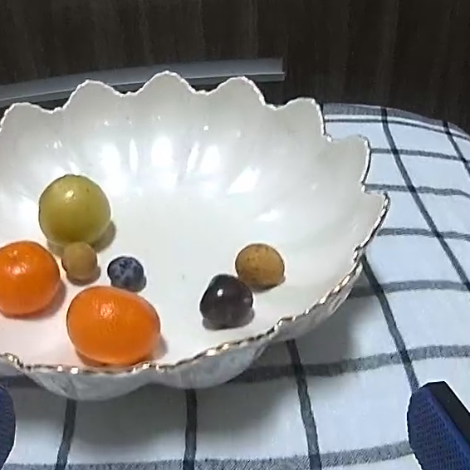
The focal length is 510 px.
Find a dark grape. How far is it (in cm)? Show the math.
Location: (225, 301)
Edges: (226, 274), (226, 329)
Span in the image = 329 − 274 = 55 px
Physical span ≈ 2.9 cm
Depth = focal length × physical span ÷ span in the image = 510 × 2.9 ÷ 55 = 26.9 cm
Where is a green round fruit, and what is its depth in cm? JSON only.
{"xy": [75, 208], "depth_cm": 30.6}
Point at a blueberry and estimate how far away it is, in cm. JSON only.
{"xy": [126, 271], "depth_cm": 29.1}
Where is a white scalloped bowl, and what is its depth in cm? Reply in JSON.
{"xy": [284, 170], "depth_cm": 35.1}
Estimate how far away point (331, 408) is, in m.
0.238
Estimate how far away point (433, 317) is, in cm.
27.3
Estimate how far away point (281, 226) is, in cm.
33.2
